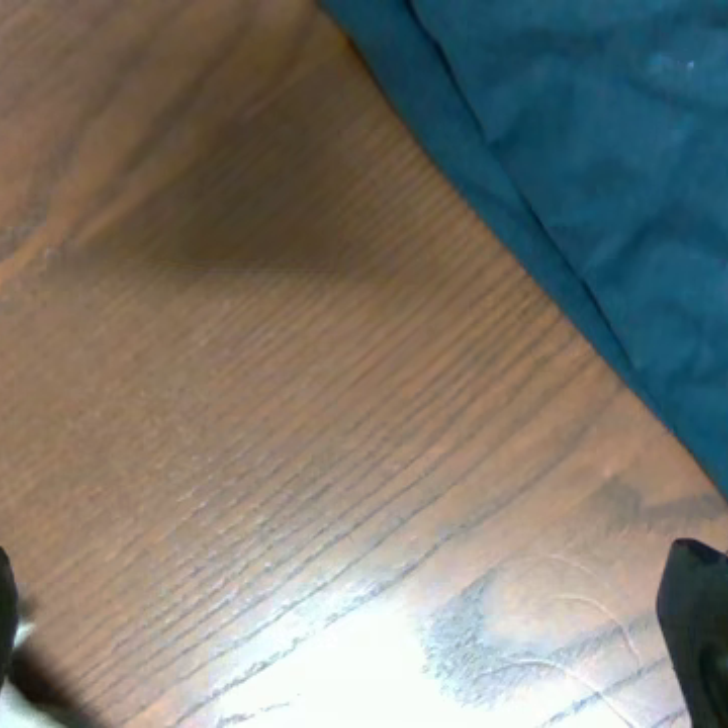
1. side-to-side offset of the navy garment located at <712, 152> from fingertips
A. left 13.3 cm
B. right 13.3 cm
B
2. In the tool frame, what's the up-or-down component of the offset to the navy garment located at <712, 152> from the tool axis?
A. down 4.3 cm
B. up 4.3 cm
B
